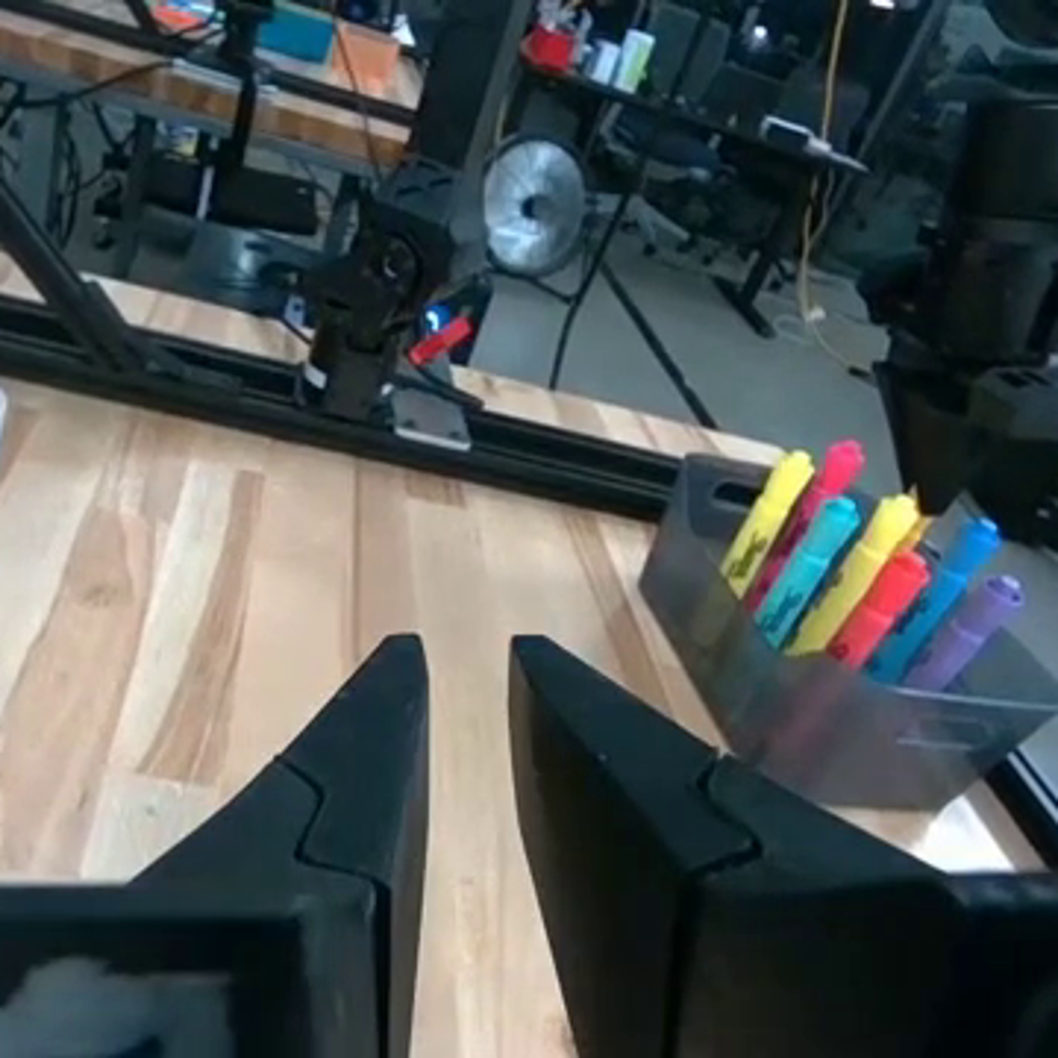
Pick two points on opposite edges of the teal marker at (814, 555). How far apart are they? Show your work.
Actual size ≈ 7.7 cm
Edge pixels: (765, 634), (850, 500)
Size in the image = sqrt((850 - 765)^2 + (634 - 500)^2) = 159 px
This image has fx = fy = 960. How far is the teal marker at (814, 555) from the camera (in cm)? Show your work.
Distance = focal length * actual size / size in the image = 960 * 7.7 / 159 = 46.5 cm
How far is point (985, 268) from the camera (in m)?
0.42
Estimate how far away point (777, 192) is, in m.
4.47
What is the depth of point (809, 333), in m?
4.51
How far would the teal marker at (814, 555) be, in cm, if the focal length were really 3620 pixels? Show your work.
Distance = focal length * actual size / size in the image = 3620 * 7.7 / 159 = 175.3 cm
